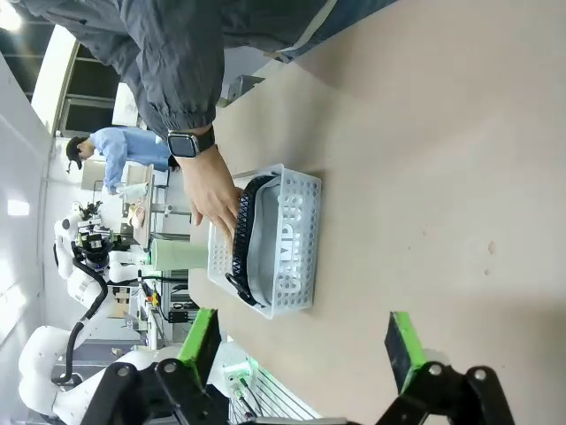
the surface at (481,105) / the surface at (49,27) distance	5.839 metres
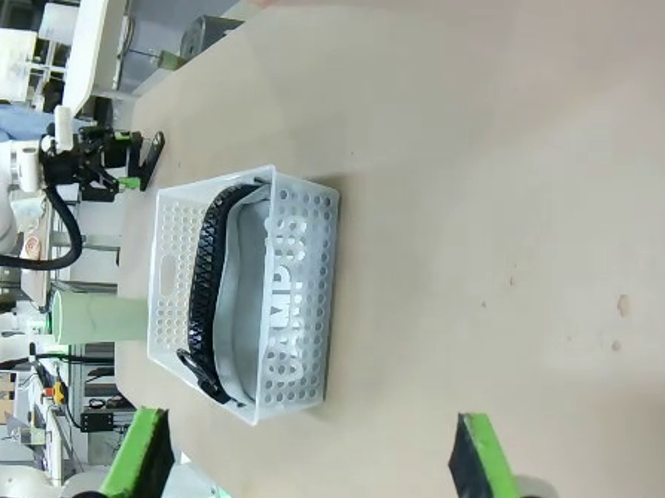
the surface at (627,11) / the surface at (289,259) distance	0.314 metres
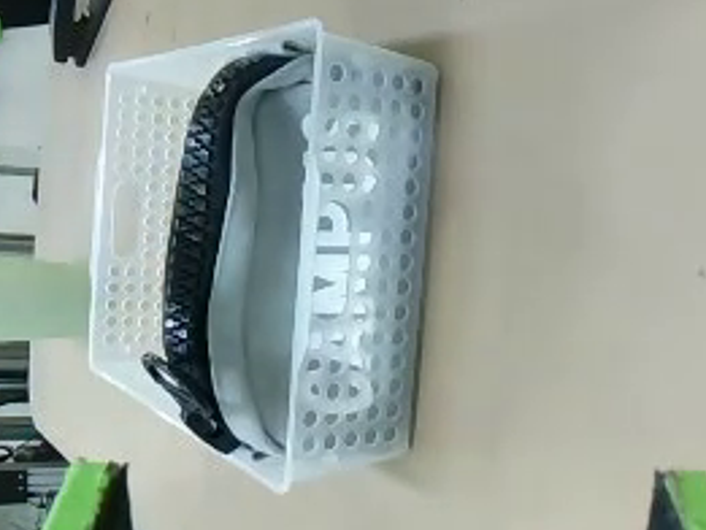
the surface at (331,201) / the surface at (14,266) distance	0.481 metres
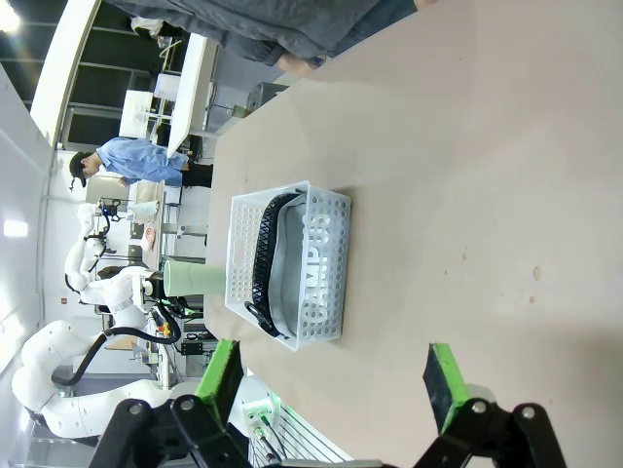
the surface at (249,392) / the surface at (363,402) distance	0.597 metres
